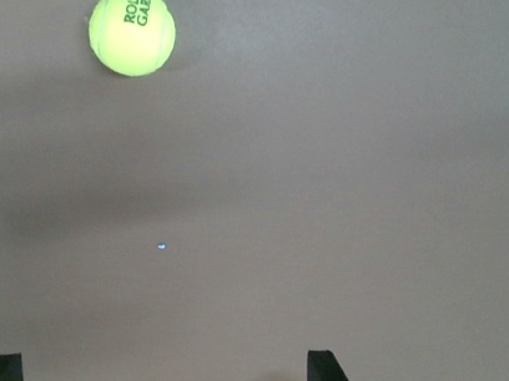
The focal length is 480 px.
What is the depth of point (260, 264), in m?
0.48
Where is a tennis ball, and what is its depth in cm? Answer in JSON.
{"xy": [132, 25], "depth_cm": 35.9}
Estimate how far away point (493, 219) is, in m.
0.48
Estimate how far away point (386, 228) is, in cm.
48.0
